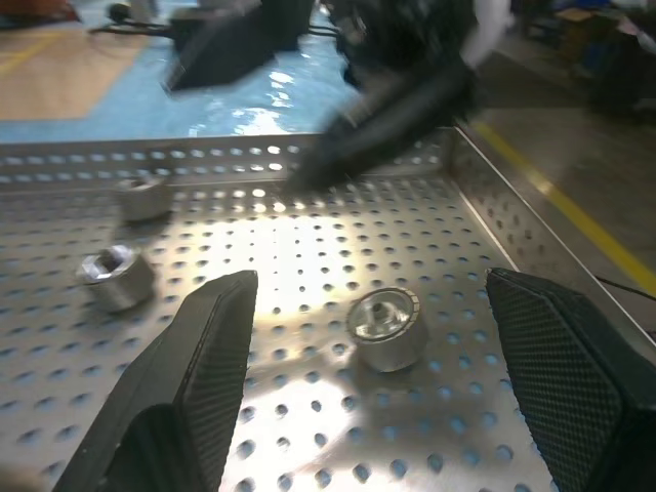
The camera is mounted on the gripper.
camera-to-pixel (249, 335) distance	9.5cm
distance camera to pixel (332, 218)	28.9cm
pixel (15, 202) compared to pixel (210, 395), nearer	pixel (210, 395)
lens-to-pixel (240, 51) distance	17.0cm
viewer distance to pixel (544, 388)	7.6cm
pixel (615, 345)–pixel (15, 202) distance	37.5cm
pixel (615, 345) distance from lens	6.6cm
